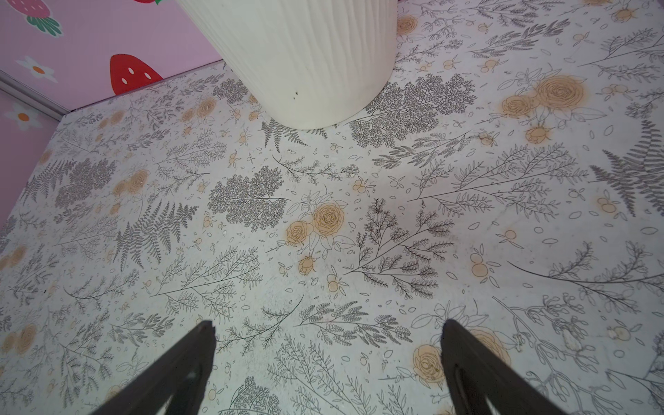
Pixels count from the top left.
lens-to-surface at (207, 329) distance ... 4 inches
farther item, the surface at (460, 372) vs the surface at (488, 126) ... the surface at (488, 126)
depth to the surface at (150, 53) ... 20 inches
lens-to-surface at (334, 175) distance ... 12 inches
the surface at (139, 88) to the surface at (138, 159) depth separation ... 5 inches
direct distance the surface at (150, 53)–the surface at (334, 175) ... 20 inches
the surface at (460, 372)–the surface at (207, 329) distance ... 4 inches
